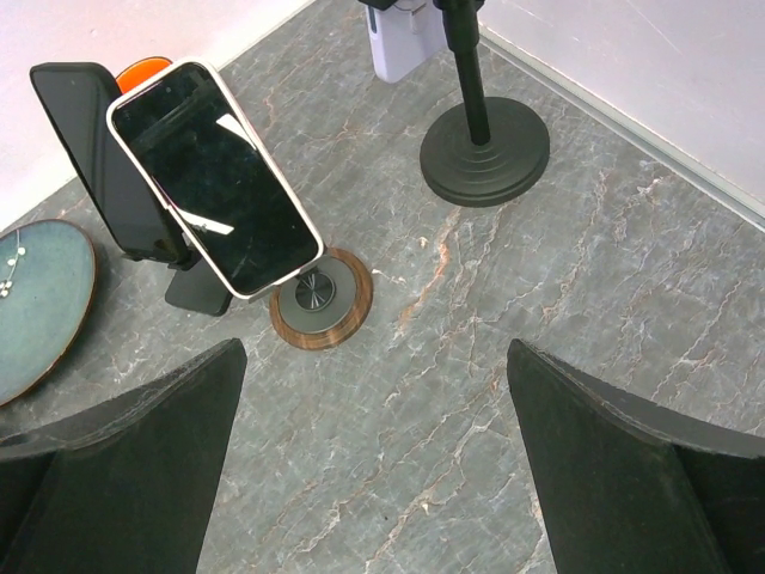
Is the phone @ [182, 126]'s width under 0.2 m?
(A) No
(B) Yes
B
